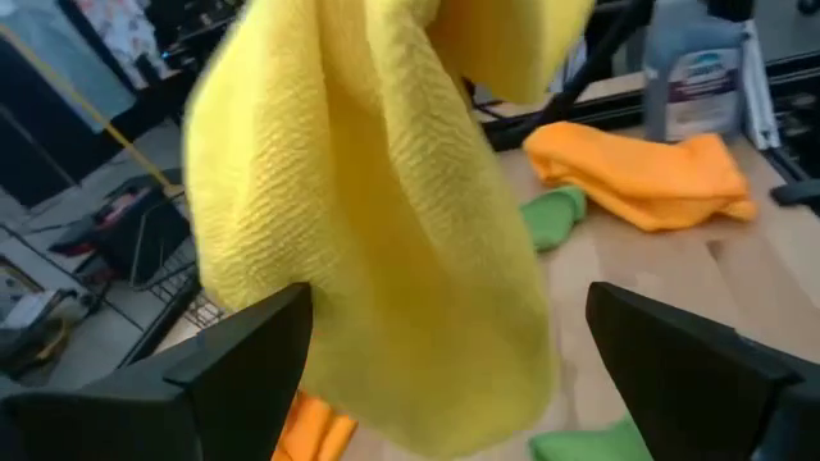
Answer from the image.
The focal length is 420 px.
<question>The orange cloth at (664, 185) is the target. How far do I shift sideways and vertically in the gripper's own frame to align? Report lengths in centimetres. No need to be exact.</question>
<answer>right by 25, then down by 4</answer>
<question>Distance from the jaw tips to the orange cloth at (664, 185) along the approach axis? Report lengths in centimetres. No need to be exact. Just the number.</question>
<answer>32</answer>
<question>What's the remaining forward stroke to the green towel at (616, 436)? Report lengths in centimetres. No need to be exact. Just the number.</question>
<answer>12</answer>
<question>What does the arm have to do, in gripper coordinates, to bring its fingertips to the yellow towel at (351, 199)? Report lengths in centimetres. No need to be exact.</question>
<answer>left by 3, then up by 3, then forward by 1</answer>
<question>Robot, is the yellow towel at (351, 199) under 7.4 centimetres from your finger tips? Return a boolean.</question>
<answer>True</answer>
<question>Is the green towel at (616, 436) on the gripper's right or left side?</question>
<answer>right</answer>
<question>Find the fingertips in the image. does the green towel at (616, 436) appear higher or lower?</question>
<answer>Lower</answer>
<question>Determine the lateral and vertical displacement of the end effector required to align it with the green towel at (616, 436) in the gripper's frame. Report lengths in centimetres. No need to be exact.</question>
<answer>right by 13, then down by 17</answer>
